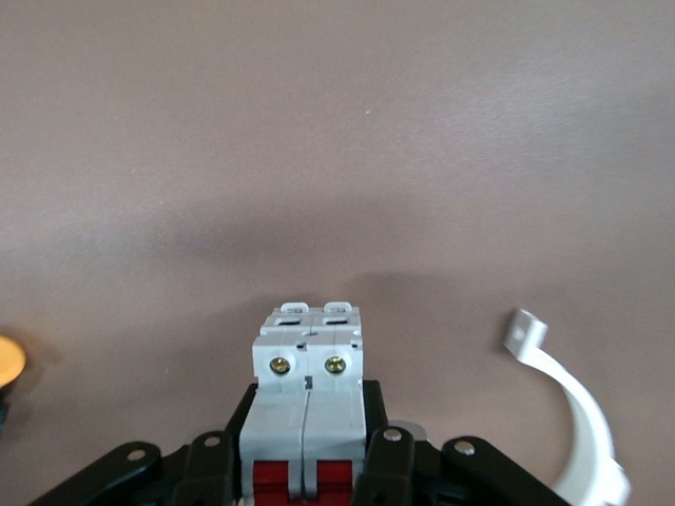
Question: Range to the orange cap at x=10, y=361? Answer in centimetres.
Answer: approximately 21.3 cm

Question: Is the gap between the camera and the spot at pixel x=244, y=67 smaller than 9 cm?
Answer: no

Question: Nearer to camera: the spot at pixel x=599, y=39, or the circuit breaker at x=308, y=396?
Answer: the circuit breaker at x=308, y=396

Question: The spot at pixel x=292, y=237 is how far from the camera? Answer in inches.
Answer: approximately 8.2 in

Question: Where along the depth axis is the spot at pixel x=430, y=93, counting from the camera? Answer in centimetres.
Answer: approximately 19.3 cm

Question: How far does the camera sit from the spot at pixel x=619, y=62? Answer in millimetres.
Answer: approximately 185 mm

